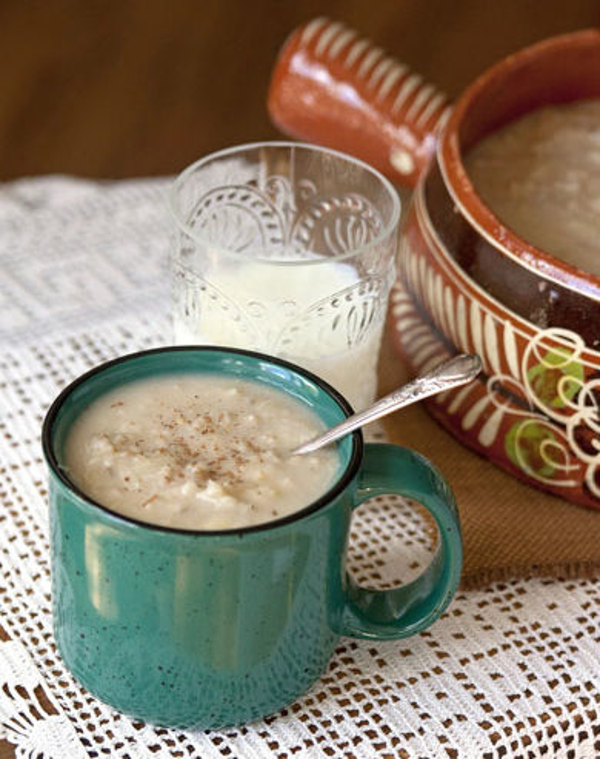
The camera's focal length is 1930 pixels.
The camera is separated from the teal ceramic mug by 0.542 metres.
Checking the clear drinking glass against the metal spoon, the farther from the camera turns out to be the clear drinking glass.
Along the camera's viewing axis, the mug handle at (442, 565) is 0.592 metres out.
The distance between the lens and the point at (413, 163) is 0.762 metres.
